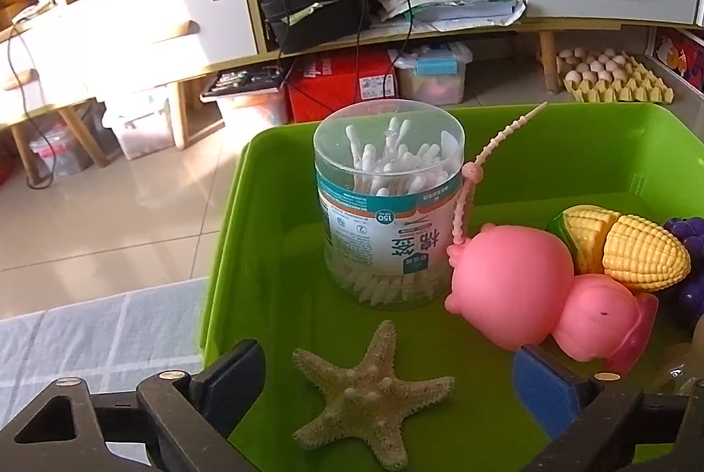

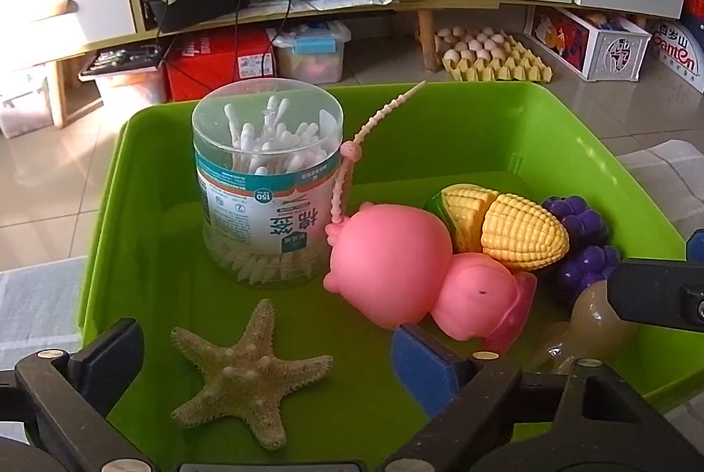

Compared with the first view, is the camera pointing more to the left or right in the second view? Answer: right
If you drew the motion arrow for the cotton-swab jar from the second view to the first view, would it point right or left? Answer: right
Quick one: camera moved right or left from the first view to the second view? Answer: right
